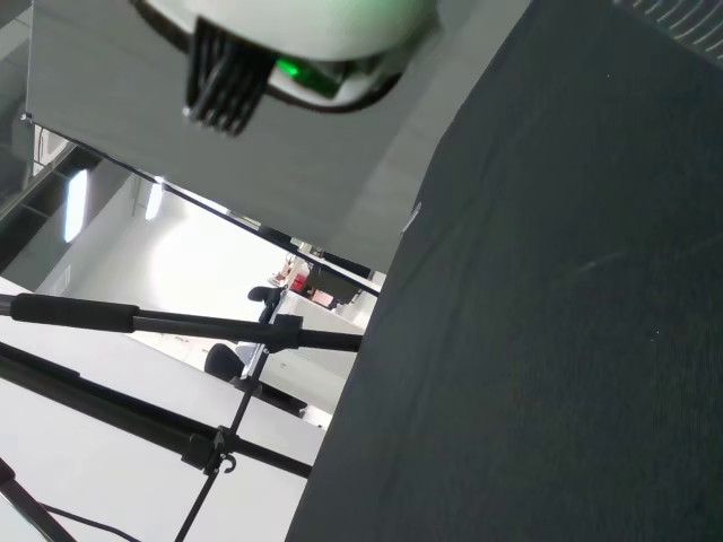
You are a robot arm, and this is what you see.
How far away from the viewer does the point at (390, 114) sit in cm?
Around 166.7 cm.
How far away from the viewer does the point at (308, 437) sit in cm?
Around 265.1 cm.
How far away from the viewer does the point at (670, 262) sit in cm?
Around 21.5 cm.
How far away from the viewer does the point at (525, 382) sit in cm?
Around 27.3 cm.
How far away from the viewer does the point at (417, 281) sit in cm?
Around 57.2 cm.
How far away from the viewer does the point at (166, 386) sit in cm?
Around 249.1 cm.
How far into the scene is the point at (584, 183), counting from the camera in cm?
Around 32.0 cm.
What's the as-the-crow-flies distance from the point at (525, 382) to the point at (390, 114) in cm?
Around 145.7 cm.
